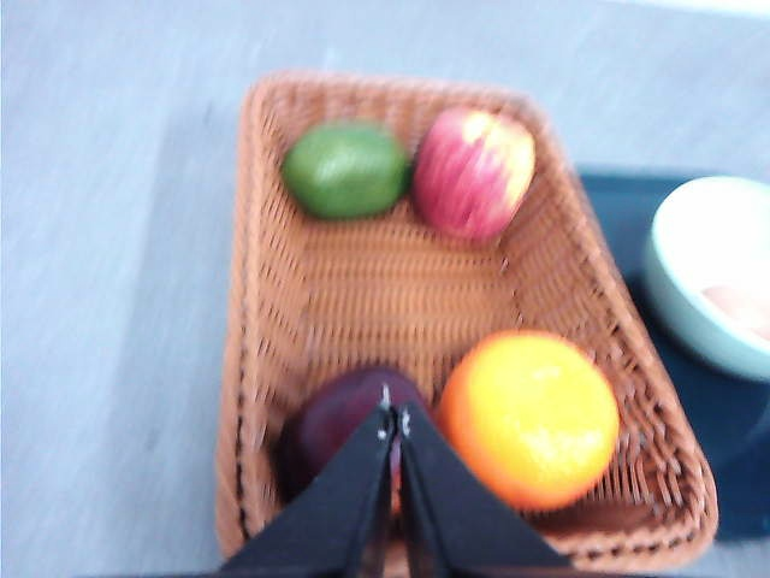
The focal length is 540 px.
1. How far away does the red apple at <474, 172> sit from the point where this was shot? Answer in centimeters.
It's roughly 30.8 cm from the lens.
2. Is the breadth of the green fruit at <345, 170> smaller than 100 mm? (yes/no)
yes
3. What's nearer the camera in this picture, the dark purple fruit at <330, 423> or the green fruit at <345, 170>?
The dark purple fruit is closest.
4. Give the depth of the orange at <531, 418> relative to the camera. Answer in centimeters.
22.5 cm from the camera.
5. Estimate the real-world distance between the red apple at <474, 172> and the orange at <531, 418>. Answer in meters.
~0.146 m
